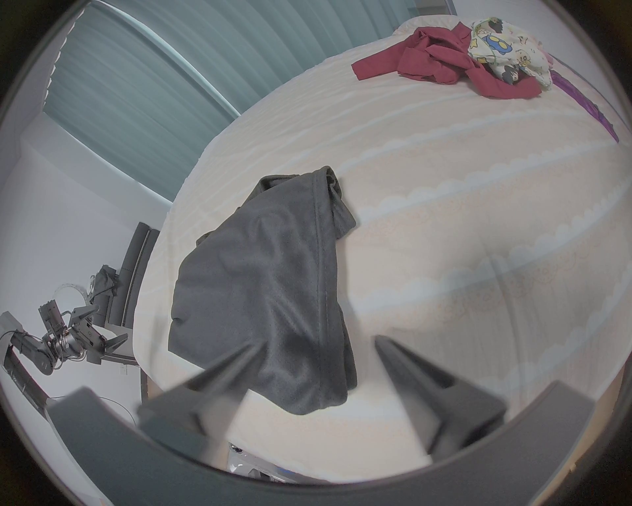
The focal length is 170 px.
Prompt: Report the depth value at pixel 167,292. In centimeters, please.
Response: 33.8

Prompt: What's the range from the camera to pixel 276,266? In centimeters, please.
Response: 16.1

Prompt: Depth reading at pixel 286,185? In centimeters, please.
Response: 18.9

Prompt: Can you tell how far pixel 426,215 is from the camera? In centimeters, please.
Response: 12.4

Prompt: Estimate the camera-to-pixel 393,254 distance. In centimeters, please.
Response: 12.7

